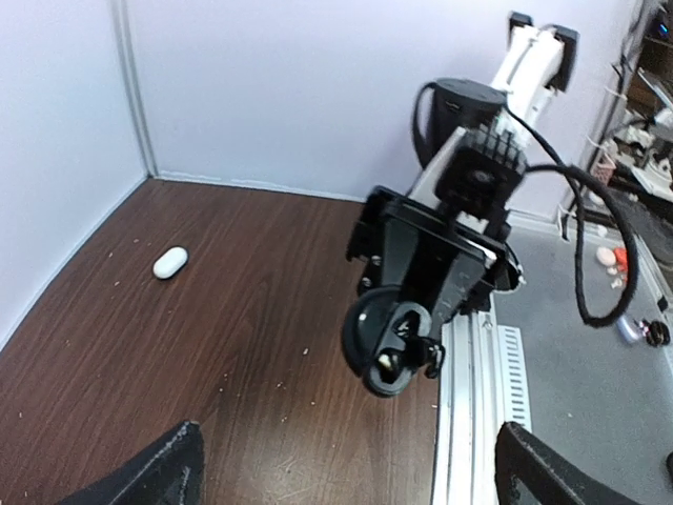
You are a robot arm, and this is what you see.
depth at the spot at [452, 221]: 0.215 m
distance from the spot at [210, 361] to the spot at [298, 43]: 0.567 m
proximity winner the spot at [210, 361] vs the spot at [403, 245]: The spot at [403, 245]
depth at the spot at [449, 443]: 0.377 m
the spot at [124, 147] depth (from camera): 0.704 m
